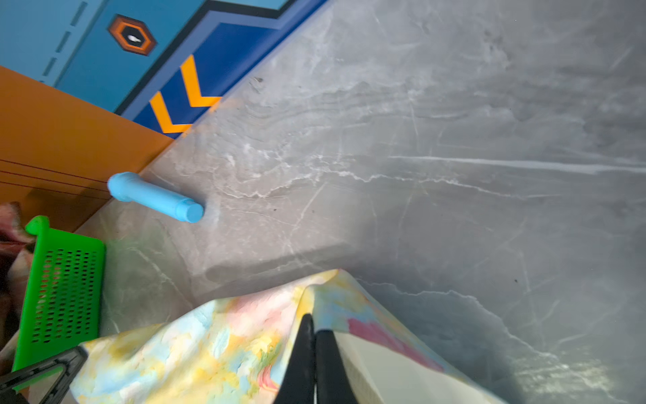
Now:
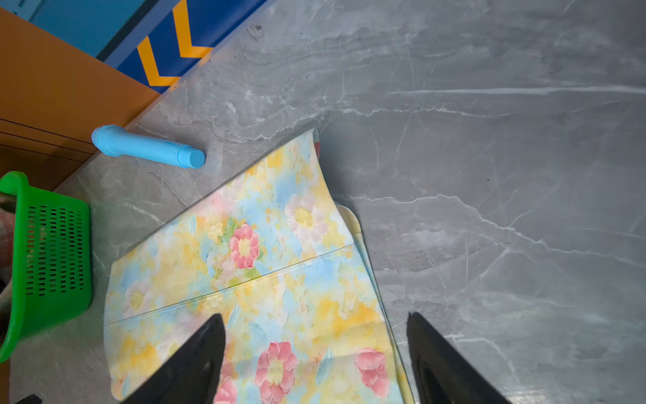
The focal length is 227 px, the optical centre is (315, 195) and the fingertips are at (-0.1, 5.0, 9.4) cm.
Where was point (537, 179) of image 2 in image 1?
[589, 291]
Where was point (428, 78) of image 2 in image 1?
[436, 143]
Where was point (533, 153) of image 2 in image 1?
[579, 253]
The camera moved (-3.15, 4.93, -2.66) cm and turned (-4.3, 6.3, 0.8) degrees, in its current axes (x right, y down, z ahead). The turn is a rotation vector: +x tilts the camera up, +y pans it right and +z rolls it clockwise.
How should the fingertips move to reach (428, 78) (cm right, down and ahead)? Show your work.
In image 1: (436, 143)
Lens distortion: small, but non-square pixels can throw off triangulation
Depth by eye ≈ 21.4 cm
Right of the camera ≈ 10.7 cm
Down from the camera ≈ -10.3 cm
Offset = (right, down, depth) - fingertips = (10.7, -10.3, 21.4) - (-0.1, 5.0, 9.4) = (10.8, -15.3, 12.0) cm
Would closing now pinch that exact spot? no
